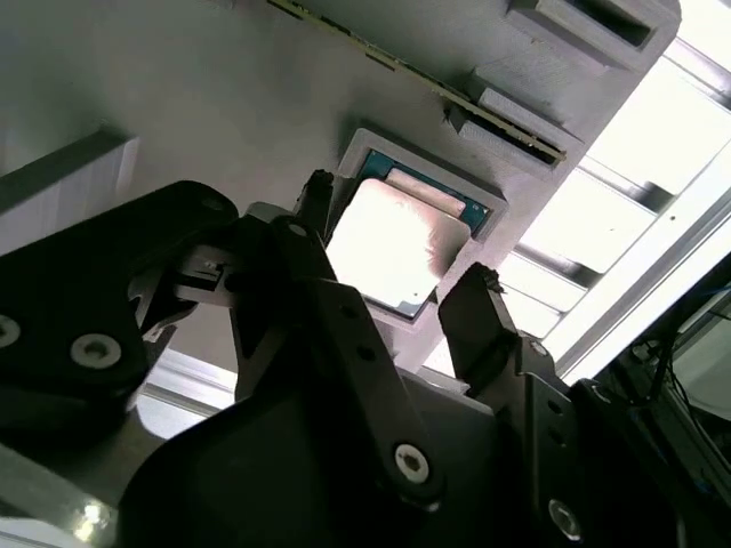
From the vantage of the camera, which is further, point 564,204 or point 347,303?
point 564,204

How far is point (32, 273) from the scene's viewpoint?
6.9 cm

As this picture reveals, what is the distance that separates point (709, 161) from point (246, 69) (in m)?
0.166

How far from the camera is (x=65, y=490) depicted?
0.177 ft

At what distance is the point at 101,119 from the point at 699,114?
0.207m

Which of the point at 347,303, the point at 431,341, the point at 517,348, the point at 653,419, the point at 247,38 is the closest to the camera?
the point at 347,303

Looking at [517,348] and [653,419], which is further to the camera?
[653,419]

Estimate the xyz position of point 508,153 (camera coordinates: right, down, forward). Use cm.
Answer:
(4.3, -3.5, 13.4)

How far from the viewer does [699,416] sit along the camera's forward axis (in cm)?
124.0

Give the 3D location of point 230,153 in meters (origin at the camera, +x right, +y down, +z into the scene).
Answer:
(-0.047, -0.042, 0.161)

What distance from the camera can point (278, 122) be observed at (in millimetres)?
155

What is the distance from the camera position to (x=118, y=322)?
68mm

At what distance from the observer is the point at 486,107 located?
0.415ft

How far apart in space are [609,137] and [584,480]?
12.5cm

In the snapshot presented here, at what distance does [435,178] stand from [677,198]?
97mm

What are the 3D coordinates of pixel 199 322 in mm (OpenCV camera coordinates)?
(-73, 23, 202)

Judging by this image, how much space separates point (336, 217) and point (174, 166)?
0.204 feet

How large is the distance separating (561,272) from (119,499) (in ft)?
0.588

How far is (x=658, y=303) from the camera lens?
0.194 meters

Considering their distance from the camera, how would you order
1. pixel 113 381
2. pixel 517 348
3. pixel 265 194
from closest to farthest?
pixel 113 381 → pixel 517 348 → pixel 265 194

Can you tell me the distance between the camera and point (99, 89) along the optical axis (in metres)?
0.151

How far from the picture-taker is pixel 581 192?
0.557 feet

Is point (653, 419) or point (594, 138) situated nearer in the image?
point (594, 138)
